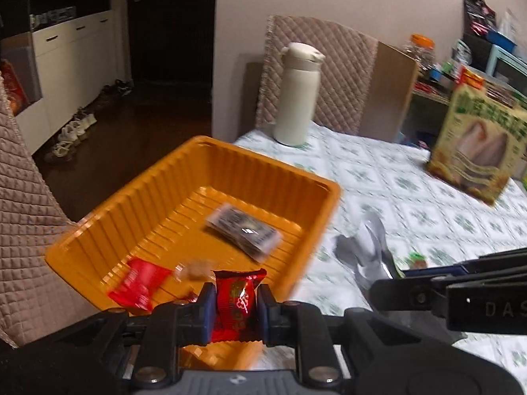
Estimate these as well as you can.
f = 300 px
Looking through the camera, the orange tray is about 366 millimeters away.
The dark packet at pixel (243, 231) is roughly 40 millimeters across.
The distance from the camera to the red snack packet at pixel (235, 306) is 132 millimeters.
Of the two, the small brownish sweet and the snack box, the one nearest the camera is the small brownish sweet.
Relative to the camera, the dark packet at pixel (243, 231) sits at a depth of 335 millimeters.
